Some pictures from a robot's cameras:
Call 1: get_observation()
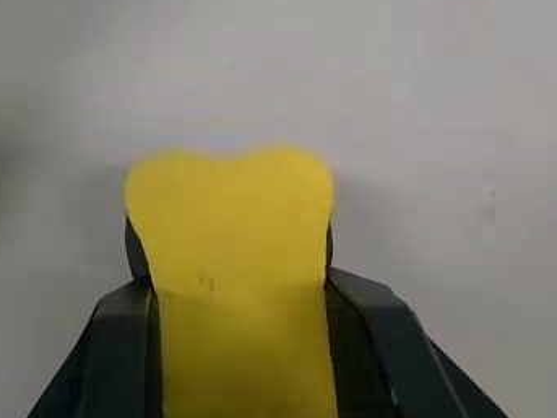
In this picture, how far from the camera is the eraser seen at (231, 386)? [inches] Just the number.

3.4

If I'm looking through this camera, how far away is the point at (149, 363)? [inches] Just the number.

2.9

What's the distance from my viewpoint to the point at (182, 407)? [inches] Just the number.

3.3

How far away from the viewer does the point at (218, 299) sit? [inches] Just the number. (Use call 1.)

3.6

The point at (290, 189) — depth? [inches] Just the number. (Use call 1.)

4.0

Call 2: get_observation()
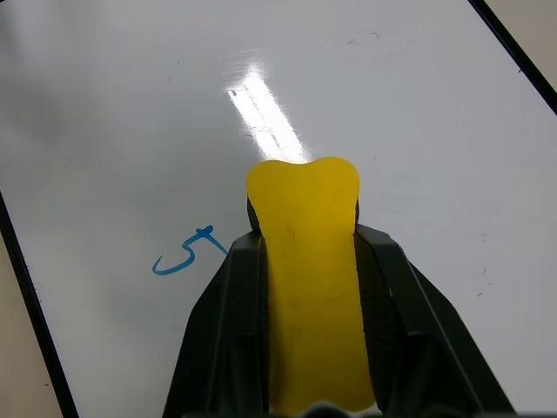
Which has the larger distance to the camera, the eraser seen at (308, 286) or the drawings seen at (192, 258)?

drawings

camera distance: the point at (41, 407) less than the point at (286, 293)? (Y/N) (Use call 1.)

Y

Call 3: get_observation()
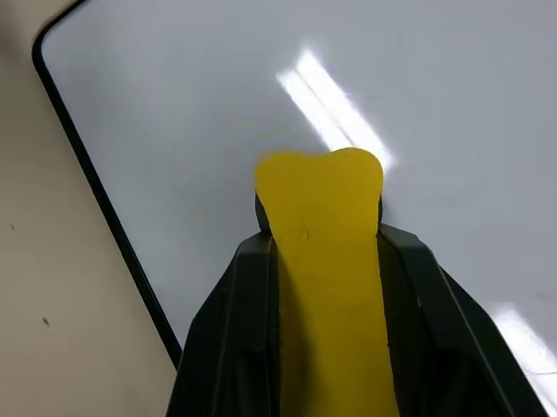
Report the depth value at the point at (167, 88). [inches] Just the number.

5.9

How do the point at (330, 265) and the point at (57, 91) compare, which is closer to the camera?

point at (330, 265)

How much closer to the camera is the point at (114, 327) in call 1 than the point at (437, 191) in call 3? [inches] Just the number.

1.9

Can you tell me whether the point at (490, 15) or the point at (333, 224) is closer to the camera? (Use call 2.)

point at (333, 224)

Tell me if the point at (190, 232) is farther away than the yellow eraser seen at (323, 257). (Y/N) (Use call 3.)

Y

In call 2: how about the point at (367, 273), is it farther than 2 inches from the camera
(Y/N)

Y

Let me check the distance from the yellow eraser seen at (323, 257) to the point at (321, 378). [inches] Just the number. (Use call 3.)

1.0

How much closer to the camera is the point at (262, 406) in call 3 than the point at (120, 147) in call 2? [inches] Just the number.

2.9

